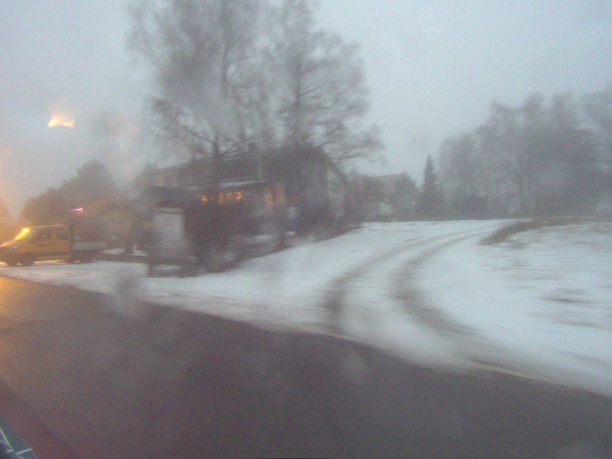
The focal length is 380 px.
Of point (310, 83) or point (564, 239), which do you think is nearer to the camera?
point (310, 83)

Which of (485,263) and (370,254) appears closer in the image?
(485,263)

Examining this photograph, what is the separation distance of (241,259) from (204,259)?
4.57 ft

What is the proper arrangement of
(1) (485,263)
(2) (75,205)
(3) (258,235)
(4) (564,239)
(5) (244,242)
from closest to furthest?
(1) (485,263) < (5) (244,242) < (3) (258,235) < (4) (564,239) < (2) (75,205)

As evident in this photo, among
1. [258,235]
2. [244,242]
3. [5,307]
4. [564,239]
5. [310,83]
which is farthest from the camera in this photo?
[564,239]

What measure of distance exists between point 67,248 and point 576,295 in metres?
24.6

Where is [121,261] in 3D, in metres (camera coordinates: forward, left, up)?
(23.54, 11.52, -1.93)

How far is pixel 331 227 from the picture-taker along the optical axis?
26751 millimetres

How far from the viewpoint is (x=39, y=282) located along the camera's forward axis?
13180mm

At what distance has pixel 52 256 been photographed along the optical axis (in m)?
21.7

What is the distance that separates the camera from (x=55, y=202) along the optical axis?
140 feet

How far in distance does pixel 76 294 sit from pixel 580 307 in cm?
1161

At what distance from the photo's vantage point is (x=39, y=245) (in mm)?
21149

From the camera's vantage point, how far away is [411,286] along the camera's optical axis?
9.75m

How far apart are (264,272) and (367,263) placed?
13.1 ft

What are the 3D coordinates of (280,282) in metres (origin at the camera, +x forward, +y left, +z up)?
(10.75, 0.74, -1.44)

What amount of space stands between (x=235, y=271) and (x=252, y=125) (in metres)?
12.7

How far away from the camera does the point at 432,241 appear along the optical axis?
21.6 meters

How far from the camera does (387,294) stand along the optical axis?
29.2 feet

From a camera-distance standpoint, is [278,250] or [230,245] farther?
[278,250]

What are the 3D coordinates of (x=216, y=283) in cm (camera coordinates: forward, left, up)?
(1067, 252, -147)

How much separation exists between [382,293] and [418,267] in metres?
4.43

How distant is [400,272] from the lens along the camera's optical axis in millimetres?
12226
